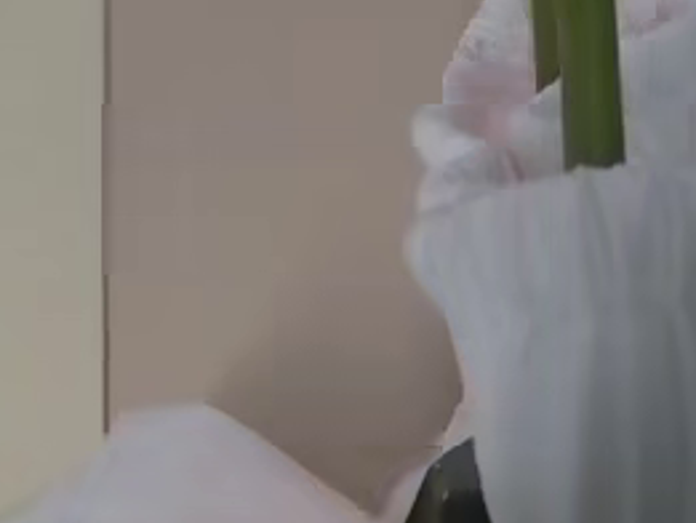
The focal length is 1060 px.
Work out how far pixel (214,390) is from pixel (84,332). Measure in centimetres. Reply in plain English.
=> Pixel (214,390) and pixel (84,332) sit about 4.4 centimetres from each other.
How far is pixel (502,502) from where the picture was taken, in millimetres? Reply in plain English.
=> In camera coordinates, pixel (502,502) has a depth of 63 millimetres.
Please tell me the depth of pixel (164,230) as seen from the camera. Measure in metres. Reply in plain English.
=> The distance between the lens and pixel (164,230) is 0.280 metres.
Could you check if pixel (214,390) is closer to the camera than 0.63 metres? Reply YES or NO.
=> YES
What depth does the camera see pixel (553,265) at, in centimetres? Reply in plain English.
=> In camera coordinates, pixel (553,265) has a depth of 6.2 centimetres.
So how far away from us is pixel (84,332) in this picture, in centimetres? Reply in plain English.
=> The estimated depth of pixel (84,332) from the camera is 27.7 centimetres.
